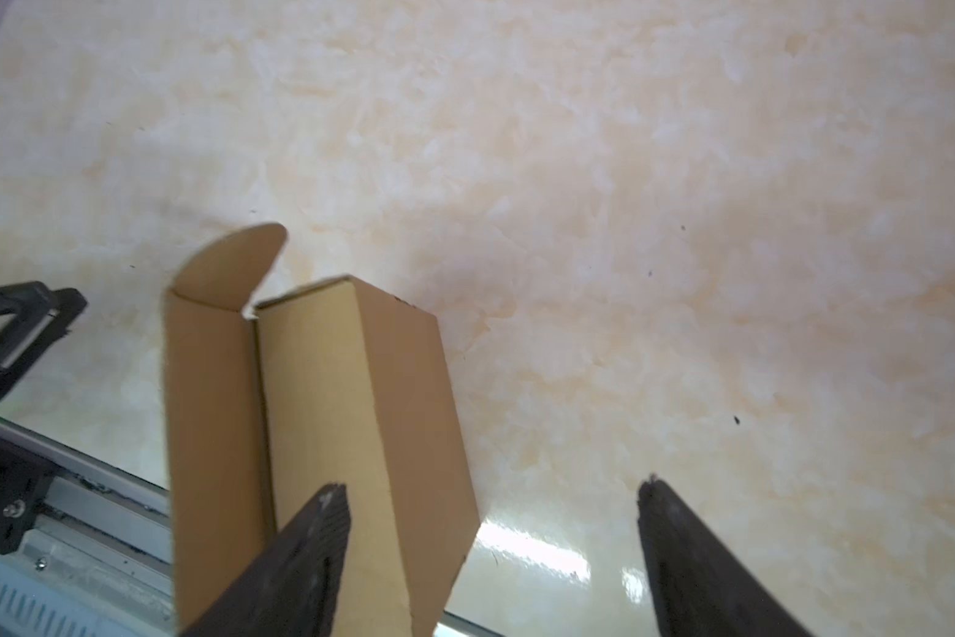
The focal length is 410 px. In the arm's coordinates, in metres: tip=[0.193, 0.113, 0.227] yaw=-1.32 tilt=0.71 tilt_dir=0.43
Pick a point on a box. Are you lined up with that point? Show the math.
Box: pixel (311, 393)
Spot straight below the gripper: (537, 415)
Offset right in the picture: about -0.093 m
Offset up in the picture: about 0.020 m
Picture right, in the arm's axes = (cos(yaw), sin(yaw)) = (cos(-1.32), sin(-1.32)) = (0.248, -0.969)
Picture up, in the arm's axes = (-sin(yaw), cos(yaw)) = (0.969, 0.248)
Move = offset right * picture right + offset up * picture up = -0.093 * (0.248, -0.969) + 0.020 * (0.969, 0.248) = (-0.004, 0.095) m
New position = tip + move = (0.193, 0.113) + (-0.004, 0.095) = (0.189, 0.208) m
Length of the move = sqrt((-0.004)^2 + 0.095^2) = 0.095 m
Lined up (within 0.02 m)? 0.095 >= 0.02, so no
